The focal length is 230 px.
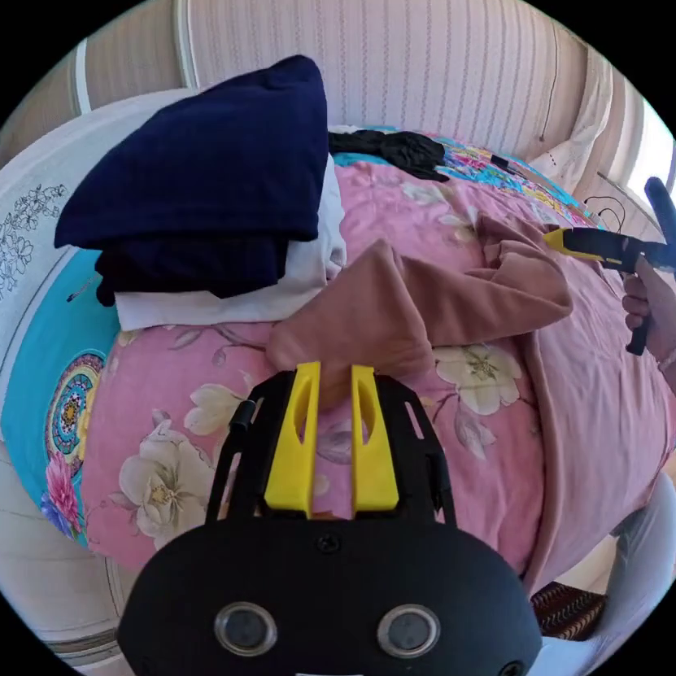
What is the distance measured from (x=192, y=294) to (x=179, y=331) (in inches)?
1.71

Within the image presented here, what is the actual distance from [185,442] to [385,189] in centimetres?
48.8

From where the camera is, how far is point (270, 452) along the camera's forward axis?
6.9 cm

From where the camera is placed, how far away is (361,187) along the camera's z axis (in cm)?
39.0

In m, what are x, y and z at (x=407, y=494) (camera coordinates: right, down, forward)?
(0.021, 0.046, 0.057)

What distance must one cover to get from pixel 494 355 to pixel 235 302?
24.9cm

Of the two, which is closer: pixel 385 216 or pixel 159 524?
pixel 159 524

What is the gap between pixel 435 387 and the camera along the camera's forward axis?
0.173 m

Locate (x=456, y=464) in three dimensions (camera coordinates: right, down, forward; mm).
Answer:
(90, 92, 142)

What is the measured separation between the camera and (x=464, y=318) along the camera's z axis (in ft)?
0.574

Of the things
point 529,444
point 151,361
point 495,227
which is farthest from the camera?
point 495,227

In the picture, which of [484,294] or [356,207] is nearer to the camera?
[484,294]

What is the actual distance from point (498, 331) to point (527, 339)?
59 mm

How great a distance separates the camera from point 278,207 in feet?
0.502

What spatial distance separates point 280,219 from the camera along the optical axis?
0.155 m

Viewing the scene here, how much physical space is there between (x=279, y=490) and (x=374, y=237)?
0.303m

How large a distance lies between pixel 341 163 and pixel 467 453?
0.676 m

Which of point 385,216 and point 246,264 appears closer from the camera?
point 246,264

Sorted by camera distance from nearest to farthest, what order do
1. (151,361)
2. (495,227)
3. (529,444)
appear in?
(529,444) < (151,361) < (495,227)

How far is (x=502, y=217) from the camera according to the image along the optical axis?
0.375 metres

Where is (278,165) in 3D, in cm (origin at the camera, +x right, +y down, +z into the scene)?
(-4.5, -13.4, 14.8)

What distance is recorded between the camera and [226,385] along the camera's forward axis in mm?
169

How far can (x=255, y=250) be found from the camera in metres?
0.158
